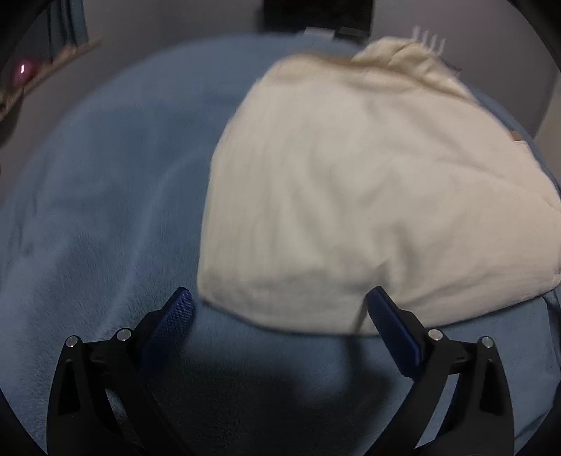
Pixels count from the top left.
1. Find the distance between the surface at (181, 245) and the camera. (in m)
Its depth is about 0.135 metres.
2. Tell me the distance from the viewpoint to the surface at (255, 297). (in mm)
Approximately 112 millimetres.
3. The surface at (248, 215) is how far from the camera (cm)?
The surface at (248, 215) sits about 11.6 centimetres away.
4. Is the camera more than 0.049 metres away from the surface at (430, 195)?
yes
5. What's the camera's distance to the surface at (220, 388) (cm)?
Roughly 10.0 centimetres from the viewpoint.
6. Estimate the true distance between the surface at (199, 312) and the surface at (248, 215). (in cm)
I'd say 7.0 centimetres.
